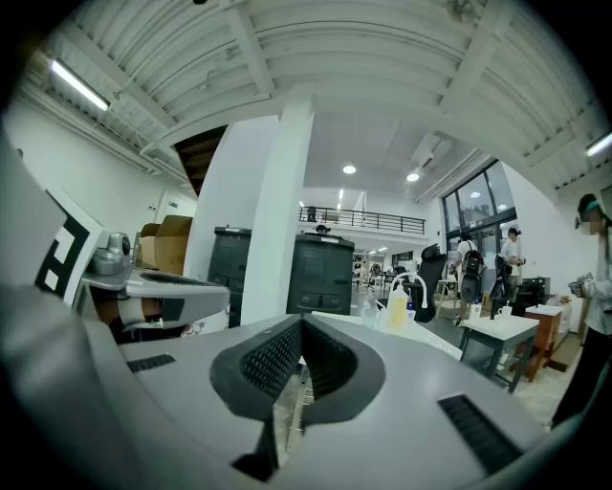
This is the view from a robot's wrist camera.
What's the spatial distance between point 439,222 and point 335,309 (metres)? Number only.
6.55
Camera-to-point 357,210 range (metres)? Number only.
6.45
Order point 439,222 and point 335,309 by distance to the camera: which is closest?
point 335,309
Measure the straight-line distance from point 433,273 to point 291,288. I need it in metres. Number only.
1.43
distance point 357,210 and point 396,169
I need it in metres. Number only.
2.43
Depth order question: does point 315,137 come after point 291,288 going away from the camera?
Yes.
